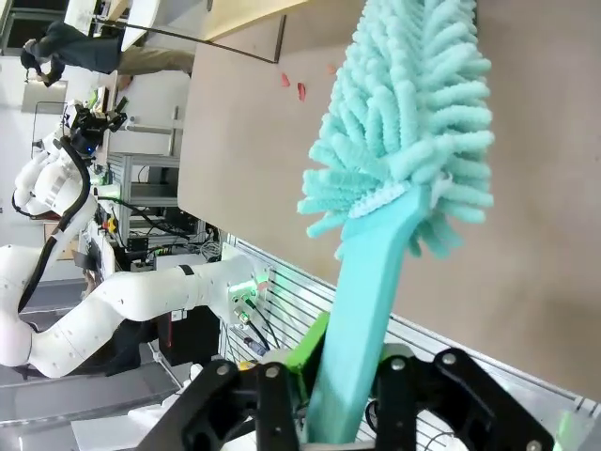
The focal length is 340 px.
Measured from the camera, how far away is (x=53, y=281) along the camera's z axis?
14.916 feet

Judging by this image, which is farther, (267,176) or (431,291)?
(267,176)

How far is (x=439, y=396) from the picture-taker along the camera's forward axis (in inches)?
3.89

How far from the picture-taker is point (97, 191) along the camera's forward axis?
1.882m

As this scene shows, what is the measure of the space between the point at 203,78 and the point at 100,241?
5.951 ft

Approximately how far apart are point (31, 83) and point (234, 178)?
5.242 meters

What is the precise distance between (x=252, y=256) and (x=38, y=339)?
58.2 cm

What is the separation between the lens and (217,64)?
75.9 centimetres

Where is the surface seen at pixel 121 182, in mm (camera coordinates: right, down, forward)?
(-1058, -318, 1905)

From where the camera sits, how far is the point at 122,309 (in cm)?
65.8

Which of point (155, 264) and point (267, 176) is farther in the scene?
point (155, 264)

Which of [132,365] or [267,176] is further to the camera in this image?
[132,365]

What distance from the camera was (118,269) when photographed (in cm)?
213.3

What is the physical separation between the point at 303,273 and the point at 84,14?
14.766ft

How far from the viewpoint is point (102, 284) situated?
710 millimetres

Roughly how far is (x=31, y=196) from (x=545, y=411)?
231.1 cm

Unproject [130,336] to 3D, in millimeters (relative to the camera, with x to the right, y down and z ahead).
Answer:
(-1196, 752, 2243)

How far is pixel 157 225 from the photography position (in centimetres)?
222.0

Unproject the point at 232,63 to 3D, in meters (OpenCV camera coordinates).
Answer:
(-0.141, -0.393, 0.711)

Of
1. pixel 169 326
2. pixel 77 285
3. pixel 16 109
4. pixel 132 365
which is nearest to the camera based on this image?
pixel 169 326

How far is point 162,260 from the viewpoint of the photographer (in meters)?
2.201

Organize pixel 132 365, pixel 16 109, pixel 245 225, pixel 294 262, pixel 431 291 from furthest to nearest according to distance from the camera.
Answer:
1. pixel 16 109
2. pixel 132 365
3. pixel 245 225
4. pixel 294 262
5. pixel 431 291

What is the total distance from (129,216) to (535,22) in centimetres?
215.2
